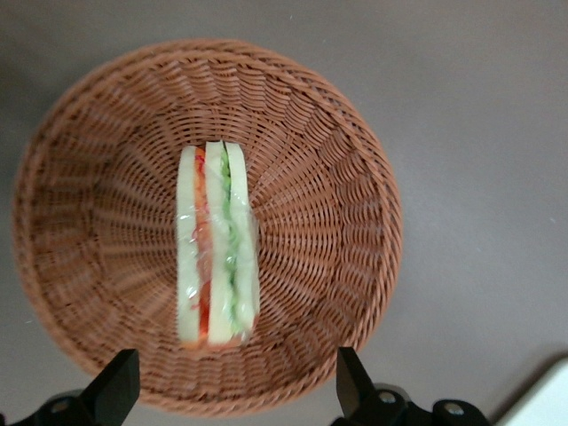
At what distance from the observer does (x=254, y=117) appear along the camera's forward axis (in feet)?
0.930

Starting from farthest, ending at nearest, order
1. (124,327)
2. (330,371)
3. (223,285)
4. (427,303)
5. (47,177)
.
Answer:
(427,303), (124,327), (330,371), (47,177), (223,285)

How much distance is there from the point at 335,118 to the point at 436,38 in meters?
0.133

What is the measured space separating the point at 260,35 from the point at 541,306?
371 mm

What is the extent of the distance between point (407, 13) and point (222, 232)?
23.9 centimetres

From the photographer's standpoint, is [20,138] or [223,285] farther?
[20,138]

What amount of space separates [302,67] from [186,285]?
16.4cm

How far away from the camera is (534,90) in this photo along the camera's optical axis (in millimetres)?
303

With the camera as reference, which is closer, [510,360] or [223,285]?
[223,285]

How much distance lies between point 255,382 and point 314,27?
0.304 metres

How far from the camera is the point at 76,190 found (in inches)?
10.83

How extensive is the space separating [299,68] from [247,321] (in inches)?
6.72

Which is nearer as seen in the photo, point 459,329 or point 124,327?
point 124,327

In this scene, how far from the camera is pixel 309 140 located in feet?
0.938

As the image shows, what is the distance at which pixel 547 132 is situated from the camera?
310 millimetres

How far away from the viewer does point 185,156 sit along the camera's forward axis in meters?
0.259

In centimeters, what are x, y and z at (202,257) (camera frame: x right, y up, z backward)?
(-5.1, -2.5, -21.2)

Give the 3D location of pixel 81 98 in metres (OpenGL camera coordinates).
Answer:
(-0.141, 0.082, -0.235)

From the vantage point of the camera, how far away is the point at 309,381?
0.282 meters

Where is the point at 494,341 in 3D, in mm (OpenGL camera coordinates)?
(211, -126, -347)

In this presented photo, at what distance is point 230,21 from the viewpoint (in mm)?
282

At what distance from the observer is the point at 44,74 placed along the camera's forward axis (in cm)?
28.4

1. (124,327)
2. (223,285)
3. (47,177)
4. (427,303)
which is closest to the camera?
(223,285)
